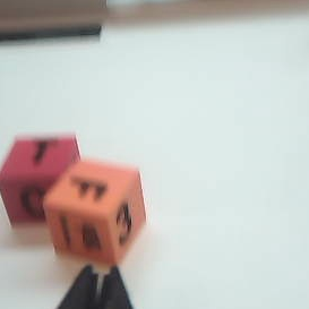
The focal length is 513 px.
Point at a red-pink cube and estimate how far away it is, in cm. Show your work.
Location: (35, 178)
Endpoints: (9, 219), (55, 136)
Apparent size = √((55 - 9)² + (219 - 136)²) = 95 px
True size ≈ 7.2 cm
Distance from the camera = focal length × true size / apparent size = 513 × 7.2 / 95 = 38.9 cm
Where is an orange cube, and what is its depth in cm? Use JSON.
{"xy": [97, 211], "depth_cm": 33.5}
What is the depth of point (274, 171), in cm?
42.7
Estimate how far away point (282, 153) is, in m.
0.447
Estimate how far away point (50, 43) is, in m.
0.700
